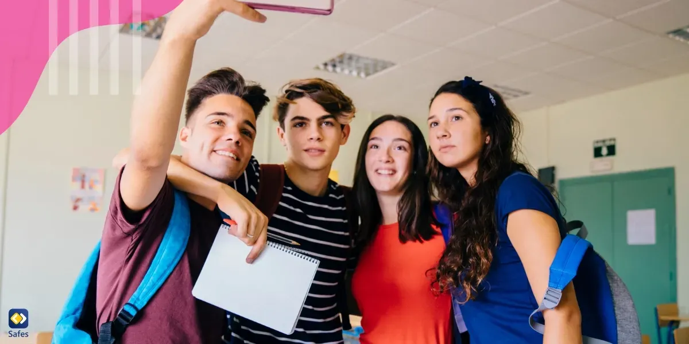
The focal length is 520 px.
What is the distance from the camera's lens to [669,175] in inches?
231

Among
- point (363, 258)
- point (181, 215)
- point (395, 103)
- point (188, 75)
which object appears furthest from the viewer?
point (395, 103)

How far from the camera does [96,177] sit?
554 cm

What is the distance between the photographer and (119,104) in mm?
5738

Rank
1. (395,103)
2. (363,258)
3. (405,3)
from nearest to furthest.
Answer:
(363,258)
(405,3)
(395,103)

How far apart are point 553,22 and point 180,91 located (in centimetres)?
416

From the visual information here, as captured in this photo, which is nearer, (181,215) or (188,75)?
(188,75)

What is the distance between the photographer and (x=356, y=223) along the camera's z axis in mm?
1756

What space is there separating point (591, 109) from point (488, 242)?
6090mm

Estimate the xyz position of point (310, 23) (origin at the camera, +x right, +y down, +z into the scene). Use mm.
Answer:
(-282, -1248, 4367)

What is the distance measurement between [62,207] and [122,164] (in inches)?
191

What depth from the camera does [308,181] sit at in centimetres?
155

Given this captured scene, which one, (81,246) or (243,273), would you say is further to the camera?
(81,246)

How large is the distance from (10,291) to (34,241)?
0.52 meters

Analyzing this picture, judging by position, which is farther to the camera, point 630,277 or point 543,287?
point 630,277

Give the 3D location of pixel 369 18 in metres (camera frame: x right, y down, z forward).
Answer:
(0.21, -1.27, 4.27)

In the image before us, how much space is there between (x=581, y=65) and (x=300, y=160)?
4.87 m

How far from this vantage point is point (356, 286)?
1732 millimetres

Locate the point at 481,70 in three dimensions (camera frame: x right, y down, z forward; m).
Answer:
(1.49, -1.11, 5.65)

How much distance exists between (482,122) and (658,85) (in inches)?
220

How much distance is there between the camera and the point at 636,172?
20.3 ft

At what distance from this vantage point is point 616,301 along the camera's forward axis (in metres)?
1.31

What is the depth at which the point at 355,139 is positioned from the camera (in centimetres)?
727
